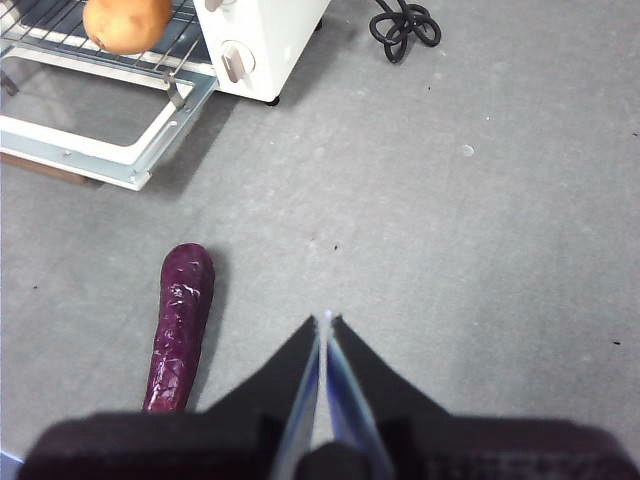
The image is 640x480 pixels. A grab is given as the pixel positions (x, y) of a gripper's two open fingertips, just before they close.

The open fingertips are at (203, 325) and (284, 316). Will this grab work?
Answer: No

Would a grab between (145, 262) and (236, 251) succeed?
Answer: No

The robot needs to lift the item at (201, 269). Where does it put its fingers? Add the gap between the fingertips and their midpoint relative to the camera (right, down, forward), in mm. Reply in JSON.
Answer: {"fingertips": [[155, 327], [220, 323]], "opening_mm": 54, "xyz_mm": [-117, 72, 377]}

